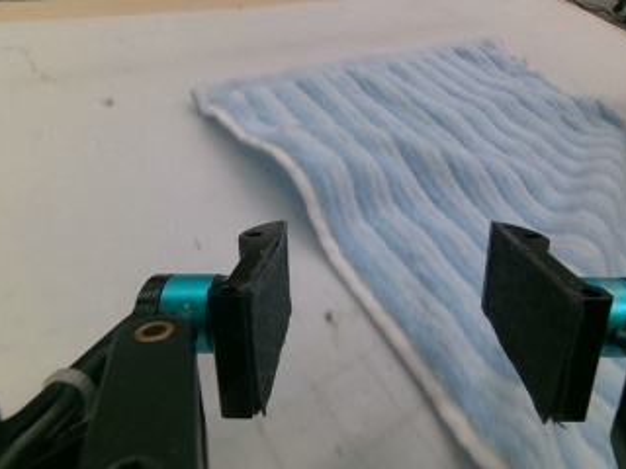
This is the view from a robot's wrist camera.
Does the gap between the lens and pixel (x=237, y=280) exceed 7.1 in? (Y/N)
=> N
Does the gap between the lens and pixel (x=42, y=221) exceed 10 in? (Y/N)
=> N
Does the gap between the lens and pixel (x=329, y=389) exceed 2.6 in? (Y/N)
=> Y
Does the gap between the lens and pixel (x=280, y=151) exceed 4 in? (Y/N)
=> Y
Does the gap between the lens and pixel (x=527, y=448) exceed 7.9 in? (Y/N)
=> N
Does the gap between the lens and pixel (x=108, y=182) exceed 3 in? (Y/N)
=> Y
